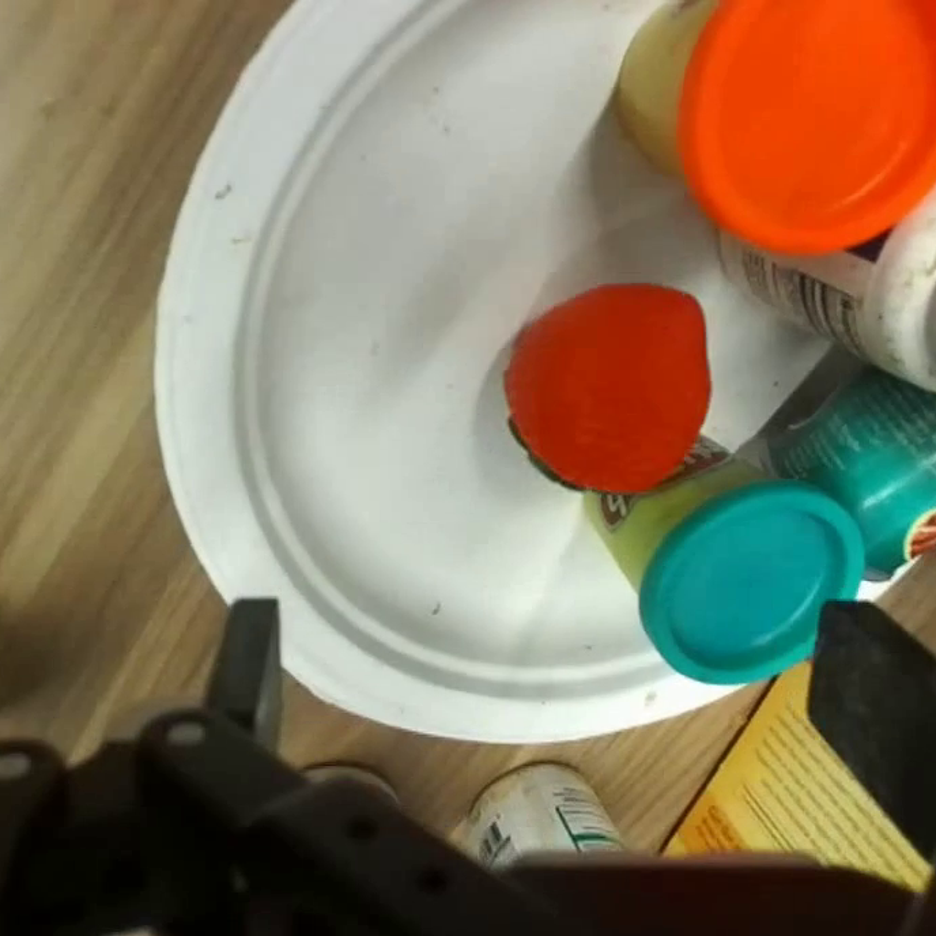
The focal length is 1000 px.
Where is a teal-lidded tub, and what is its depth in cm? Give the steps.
Location: (753, 580)
Edges: (639, 605), (838, 506)
Size in the image = √((838 - 639)² + (605 - 506)²) = 222 px
Real size ≈ 4.7 cm
Distance = focal length × real size / size in the image = 1000 × 4.7 / 222 = 21.2 cm
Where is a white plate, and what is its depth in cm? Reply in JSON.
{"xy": [385, 396], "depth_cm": 23.6}
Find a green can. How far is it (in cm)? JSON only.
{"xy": [917, 456], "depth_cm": 22.1}
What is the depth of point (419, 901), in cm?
8.2
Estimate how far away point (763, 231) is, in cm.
17.6
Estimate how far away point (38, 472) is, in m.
0.231
